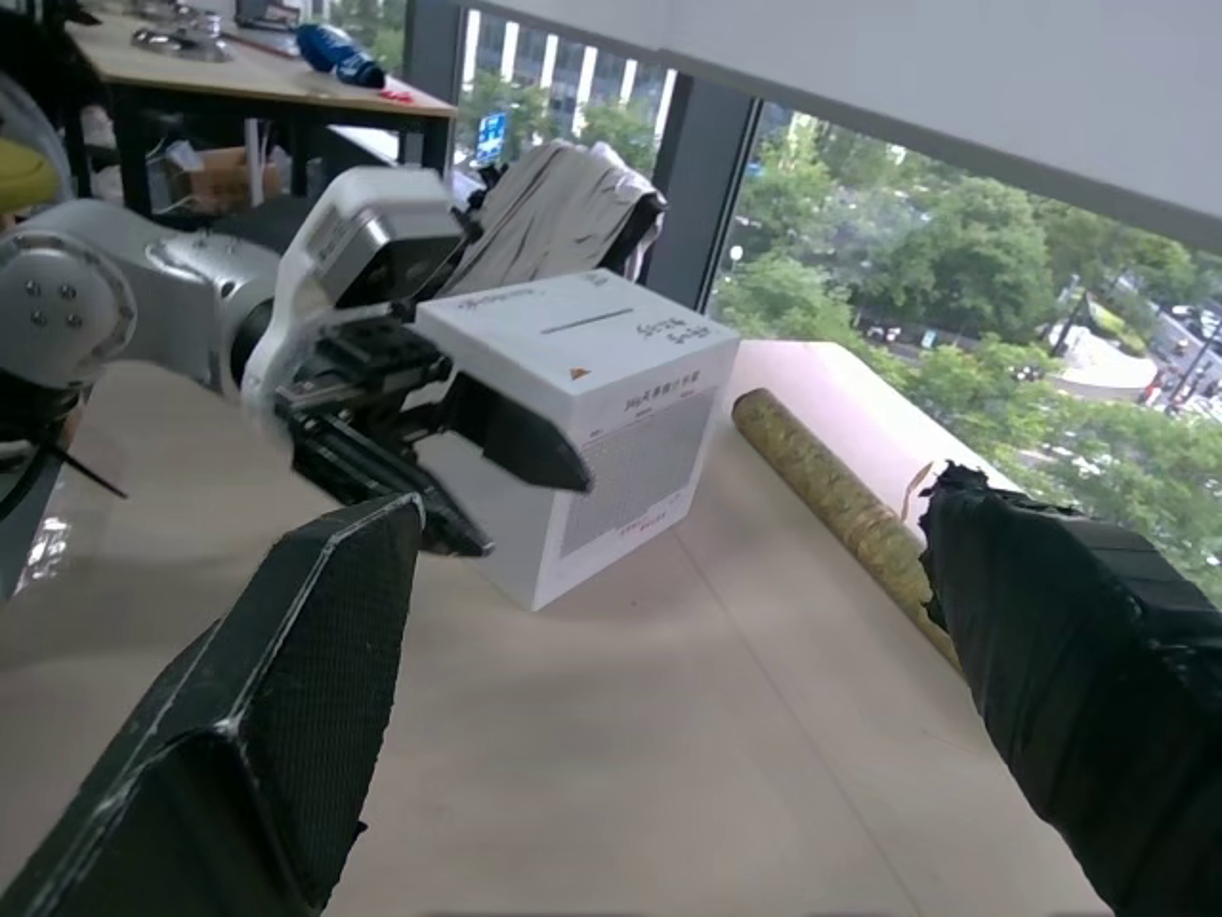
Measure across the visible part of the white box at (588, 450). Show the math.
Real size ≈ 17.8 cm
Edges: (557, 280), (609, 561)
Size in pixels = √((609 - 557)² + (561 - 280)²) = 286 px
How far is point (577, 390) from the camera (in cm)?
36.0
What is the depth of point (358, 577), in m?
0.080
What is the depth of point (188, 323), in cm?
28.4
